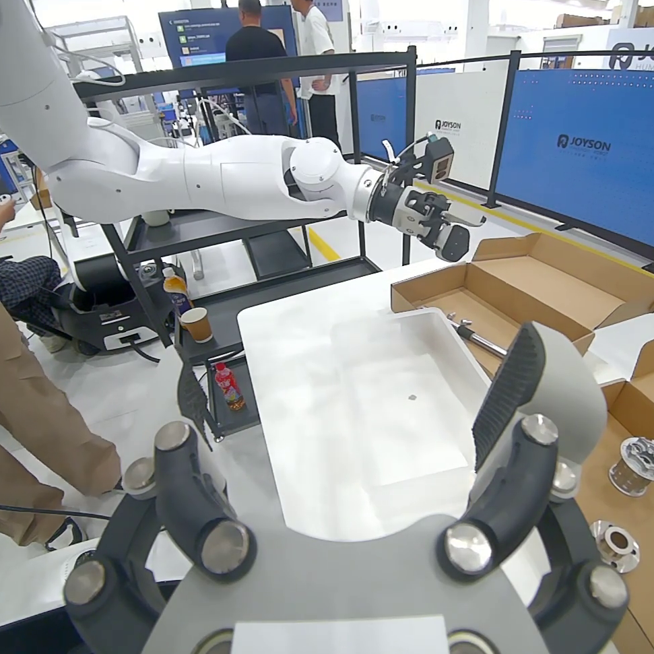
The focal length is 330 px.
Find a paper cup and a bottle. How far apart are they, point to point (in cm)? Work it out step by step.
Paper cup: at (196, 320), depth: about 107.5 cm
Bottle: at (225, 379), depth: about 117.3 cm
Difference across the image: about 22.6 cm
Depth difference = 117.3 - 107.5 = 9.8 cm
Straight-line distance = sqrt(difference across the image^2 + depth difference^2) = sqrt(22.6^2 + 9.8^2) = 24.6 cm
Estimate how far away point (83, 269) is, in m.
1.505
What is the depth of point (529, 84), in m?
2.296
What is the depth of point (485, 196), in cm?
309.1
